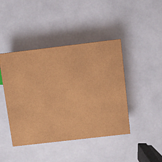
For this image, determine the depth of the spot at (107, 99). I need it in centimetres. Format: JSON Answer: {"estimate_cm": 38.5}
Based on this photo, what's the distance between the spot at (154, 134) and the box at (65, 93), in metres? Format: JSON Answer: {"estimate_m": 0.227}
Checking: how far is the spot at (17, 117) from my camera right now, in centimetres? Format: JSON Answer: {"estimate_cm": 38.9}
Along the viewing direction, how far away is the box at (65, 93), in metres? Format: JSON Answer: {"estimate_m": 0.382}
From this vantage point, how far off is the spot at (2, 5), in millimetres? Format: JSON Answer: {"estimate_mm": 427}
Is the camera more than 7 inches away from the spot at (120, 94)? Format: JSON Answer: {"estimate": true}
